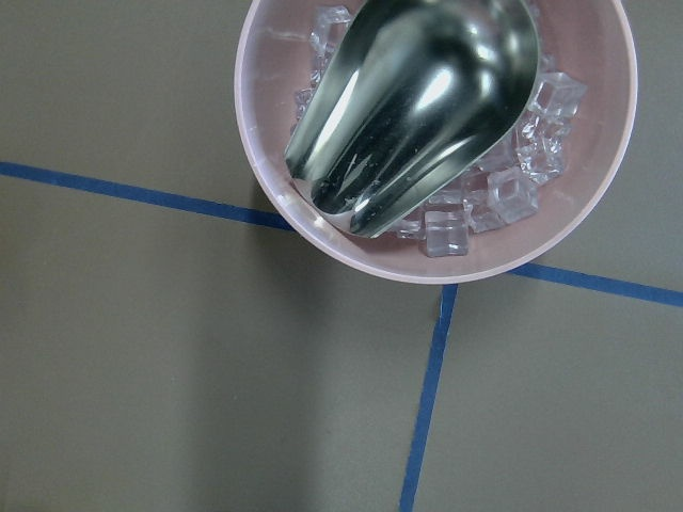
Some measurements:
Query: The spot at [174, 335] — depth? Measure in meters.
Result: 0.351
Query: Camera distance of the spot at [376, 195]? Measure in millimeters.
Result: 280
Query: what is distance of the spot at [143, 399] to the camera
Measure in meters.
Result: 0.353
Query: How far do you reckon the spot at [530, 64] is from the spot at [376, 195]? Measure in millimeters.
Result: 102
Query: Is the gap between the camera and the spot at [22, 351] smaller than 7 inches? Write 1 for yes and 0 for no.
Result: 0
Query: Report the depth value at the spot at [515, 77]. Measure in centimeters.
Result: 24.9
